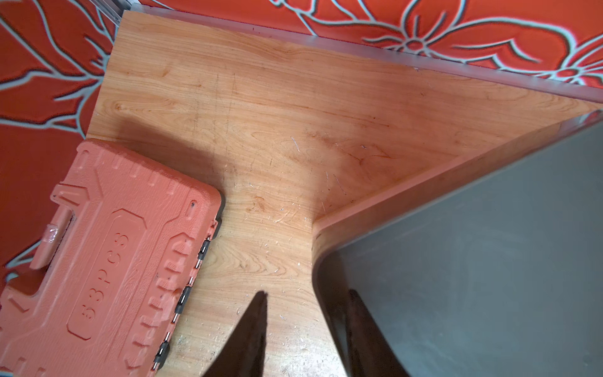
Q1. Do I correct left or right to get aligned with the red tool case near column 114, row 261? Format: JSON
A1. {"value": "left"}

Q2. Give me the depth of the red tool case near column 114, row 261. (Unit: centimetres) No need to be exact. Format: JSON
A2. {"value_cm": 25}

